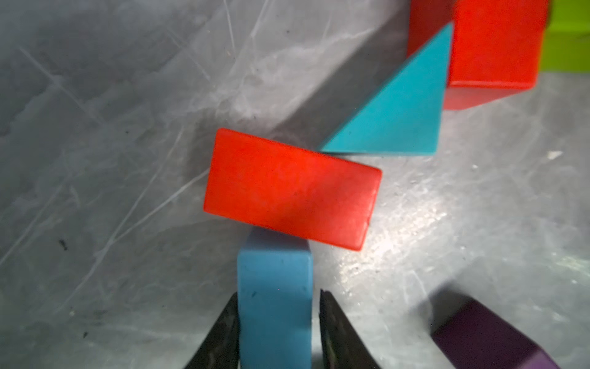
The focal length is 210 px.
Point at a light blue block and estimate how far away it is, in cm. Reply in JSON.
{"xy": [275, 260], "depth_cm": 7.5}
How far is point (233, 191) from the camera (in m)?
0.073
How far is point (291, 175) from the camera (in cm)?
7.1
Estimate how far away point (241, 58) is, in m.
0.097
